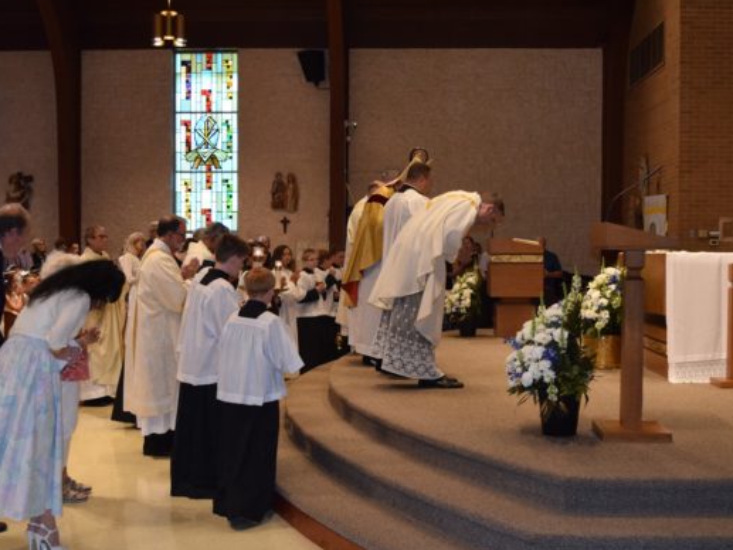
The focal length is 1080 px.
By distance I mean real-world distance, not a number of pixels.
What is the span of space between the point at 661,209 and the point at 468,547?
944 centimetres

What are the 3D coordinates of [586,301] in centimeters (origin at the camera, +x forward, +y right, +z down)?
(722, 148, 18)

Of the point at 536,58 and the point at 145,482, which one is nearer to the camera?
the point at 145,482

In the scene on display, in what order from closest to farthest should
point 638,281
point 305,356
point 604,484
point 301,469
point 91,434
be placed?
1. point 604,484
2. point 638,281
3. point 301,469
4. point 91,434
5. point 305,356

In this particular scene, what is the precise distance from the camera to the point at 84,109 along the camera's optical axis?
16.7 metres

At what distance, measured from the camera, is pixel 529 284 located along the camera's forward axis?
10342mm

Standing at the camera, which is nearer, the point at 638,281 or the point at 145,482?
the point at 638,281

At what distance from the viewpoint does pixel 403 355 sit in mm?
7103

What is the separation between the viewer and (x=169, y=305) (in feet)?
24.1

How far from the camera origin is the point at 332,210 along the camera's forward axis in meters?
15.8

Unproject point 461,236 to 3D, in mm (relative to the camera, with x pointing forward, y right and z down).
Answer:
(6807, 600, -245)

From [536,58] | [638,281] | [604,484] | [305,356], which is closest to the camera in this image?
[604,484]

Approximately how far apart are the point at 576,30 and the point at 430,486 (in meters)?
12.2

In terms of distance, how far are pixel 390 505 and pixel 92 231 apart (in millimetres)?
4451

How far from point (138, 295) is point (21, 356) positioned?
2.67 meters

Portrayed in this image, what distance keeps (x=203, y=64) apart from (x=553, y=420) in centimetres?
1253

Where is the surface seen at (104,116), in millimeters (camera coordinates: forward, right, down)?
(16672, -4022, -2422)

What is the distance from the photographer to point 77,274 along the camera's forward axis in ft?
16.0

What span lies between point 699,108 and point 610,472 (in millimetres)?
8887

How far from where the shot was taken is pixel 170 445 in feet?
24.8

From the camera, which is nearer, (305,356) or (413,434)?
(413,434)

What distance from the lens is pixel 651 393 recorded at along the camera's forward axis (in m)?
6.97

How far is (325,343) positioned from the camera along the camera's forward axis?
38.0 ft
